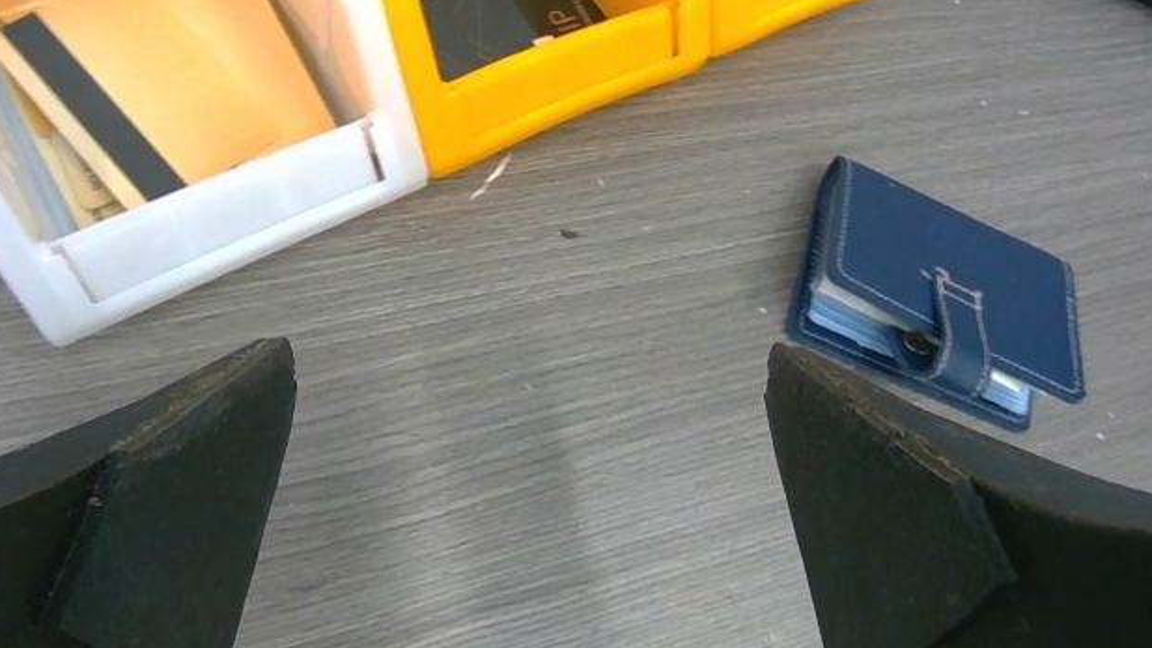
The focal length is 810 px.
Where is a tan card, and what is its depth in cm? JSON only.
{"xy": [105, 56], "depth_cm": 26.6}
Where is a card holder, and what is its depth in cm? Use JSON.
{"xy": [936, 301], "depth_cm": 28.1}
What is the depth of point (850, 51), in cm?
36.2
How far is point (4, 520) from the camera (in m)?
0.071
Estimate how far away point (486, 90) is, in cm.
26.0
